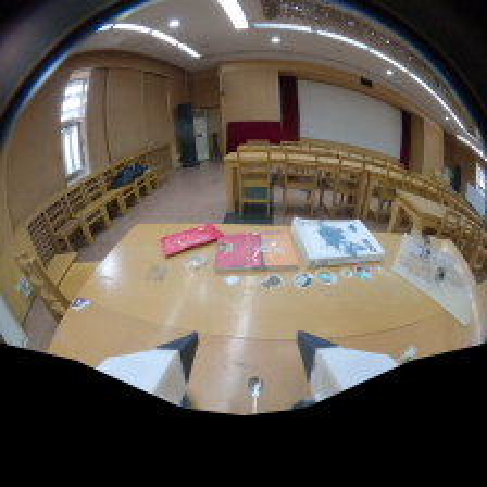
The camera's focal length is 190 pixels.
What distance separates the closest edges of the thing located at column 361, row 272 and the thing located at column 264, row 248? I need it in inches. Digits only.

7

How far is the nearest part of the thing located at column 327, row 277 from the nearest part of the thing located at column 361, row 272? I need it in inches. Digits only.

3

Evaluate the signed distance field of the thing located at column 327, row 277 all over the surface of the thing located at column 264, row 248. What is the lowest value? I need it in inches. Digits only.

2

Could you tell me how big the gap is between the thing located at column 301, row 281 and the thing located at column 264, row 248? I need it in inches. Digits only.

1

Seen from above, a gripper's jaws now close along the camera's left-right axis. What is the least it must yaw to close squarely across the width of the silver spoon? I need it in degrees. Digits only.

2

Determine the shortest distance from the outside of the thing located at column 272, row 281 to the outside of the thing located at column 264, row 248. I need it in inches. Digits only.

1

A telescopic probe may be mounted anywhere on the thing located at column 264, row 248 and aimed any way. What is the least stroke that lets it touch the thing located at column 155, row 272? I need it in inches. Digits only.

6

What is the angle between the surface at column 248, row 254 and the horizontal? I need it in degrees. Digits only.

1

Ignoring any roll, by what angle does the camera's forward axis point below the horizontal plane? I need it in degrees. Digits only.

35

